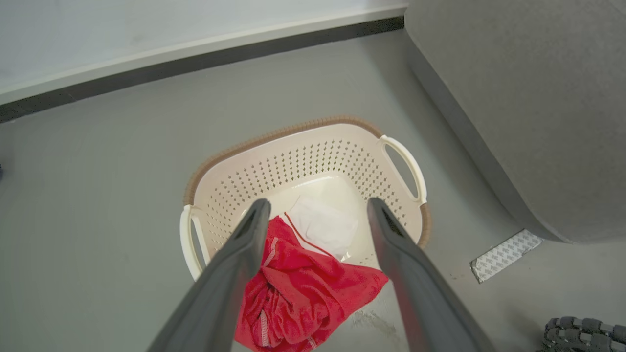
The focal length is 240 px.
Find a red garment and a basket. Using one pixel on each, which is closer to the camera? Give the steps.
Red garment: pixel (307, 290), depth ≈ 28.8 cm
Basket: pixel (320, 159), depth ≈ 43.9 cm
Depths: 28.8 < 43.9
Answer: red garment
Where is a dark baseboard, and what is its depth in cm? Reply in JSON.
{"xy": [346, 31], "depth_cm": 61.4}
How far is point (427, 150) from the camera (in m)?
0.539
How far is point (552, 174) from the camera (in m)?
0.338
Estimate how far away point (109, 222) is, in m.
0.417
